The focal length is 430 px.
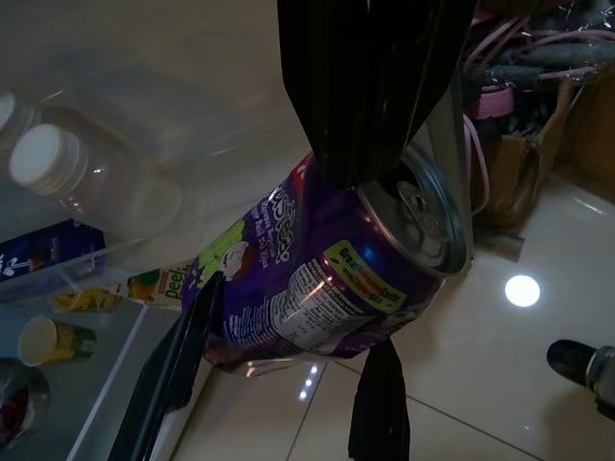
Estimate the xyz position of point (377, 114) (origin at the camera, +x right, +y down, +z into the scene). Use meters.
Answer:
(0.012, -0.020, 0.075)

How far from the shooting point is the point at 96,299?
0.635 metres

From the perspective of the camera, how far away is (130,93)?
11.12 inches

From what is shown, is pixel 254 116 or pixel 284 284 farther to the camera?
pixel 254 116

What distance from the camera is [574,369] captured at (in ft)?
2.167

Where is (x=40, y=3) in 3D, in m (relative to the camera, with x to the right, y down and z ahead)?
(-0.133, -0.113, 0.212)

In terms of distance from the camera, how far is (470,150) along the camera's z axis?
55.6 centimetres

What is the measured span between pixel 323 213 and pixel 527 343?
738 mm

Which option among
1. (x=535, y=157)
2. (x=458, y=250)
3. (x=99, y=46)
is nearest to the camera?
(x=458, y=250)

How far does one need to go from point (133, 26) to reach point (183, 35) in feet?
0.090

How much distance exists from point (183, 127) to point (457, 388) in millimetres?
645

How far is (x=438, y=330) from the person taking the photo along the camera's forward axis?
763mm

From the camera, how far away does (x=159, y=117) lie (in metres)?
0.309

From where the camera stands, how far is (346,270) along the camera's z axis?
103 millimetres

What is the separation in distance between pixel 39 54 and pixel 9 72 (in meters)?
0.023

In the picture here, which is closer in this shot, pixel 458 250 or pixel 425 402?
pixel 458 250

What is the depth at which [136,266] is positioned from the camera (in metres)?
0.312

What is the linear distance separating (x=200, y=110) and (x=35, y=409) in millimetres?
599

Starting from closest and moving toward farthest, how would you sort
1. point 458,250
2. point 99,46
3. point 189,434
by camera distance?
point 458,250, point 99,46, point 189,434

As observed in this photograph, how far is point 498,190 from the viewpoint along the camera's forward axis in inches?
24.15

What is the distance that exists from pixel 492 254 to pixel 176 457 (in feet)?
2.447

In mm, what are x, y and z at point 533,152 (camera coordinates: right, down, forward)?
(297, -103, 549)

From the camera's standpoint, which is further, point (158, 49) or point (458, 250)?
point (158, 49)
